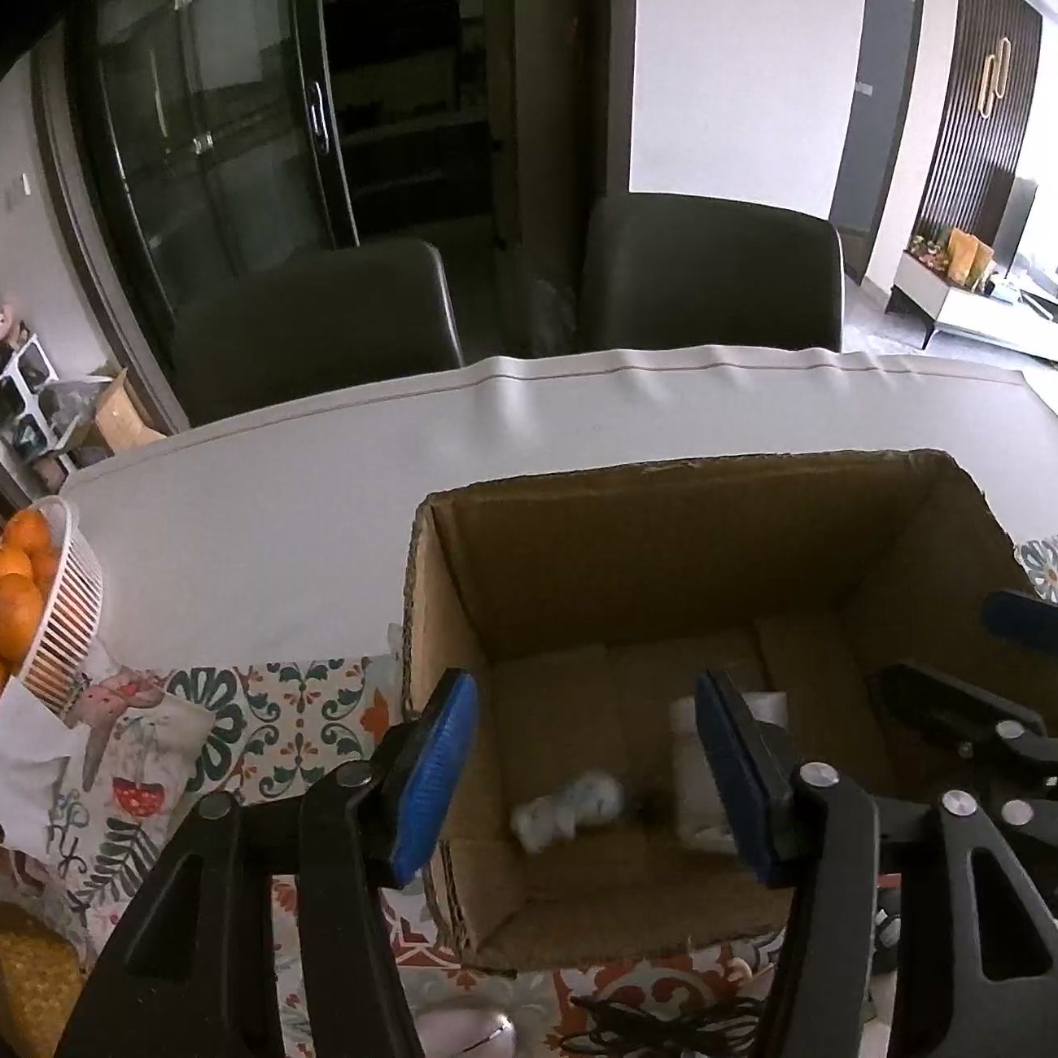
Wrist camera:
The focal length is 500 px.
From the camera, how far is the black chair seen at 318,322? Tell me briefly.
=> Depth: 44.5 centimeters.
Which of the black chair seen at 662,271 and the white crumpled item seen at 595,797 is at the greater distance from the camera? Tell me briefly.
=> The black chair, it's more distant.
